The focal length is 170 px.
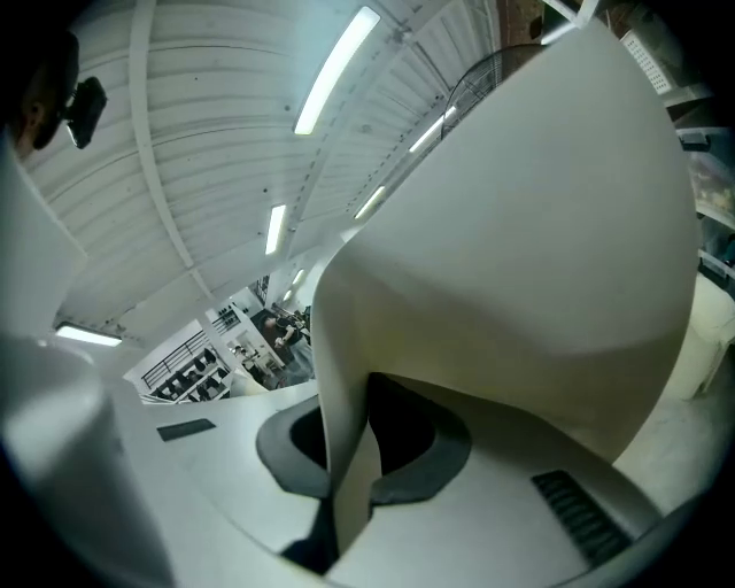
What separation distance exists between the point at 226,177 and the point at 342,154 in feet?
6.13

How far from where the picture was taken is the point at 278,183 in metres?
2.17

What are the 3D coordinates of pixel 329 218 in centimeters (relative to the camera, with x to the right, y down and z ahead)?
(-110.0, -191.2, 450.6)

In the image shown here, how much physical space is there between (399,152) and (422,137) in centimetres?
66.2

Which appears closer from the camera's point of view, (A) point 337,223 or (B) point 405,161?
(B) point 405,161

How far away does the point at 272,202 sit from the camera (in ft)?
8.06

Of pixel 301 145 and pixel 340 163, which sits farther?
pixel 340 163

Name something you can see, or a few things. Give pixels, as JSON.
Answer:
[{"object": "tablecloth", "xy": [518, 265]}]

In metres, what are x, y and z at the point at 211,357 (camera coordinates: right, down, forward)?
(-2.900, 1.274, 2.436)

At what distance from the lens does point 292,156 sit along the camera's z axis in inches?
74.27

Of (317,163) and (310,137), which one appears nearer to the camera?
(310,137)

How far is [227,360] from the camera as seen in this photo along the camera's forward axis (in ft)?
9.75

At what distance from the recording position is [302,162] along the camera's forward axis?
2116mm

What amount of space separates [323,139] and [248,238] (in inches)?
83.52

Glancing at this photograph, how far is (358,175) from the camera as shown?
136.26 inches

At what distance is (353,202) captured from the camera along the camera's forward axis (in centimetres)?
464.7

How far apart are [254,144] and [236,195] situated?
2.468ft

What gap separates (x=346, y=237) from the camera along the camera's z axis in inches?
184.83
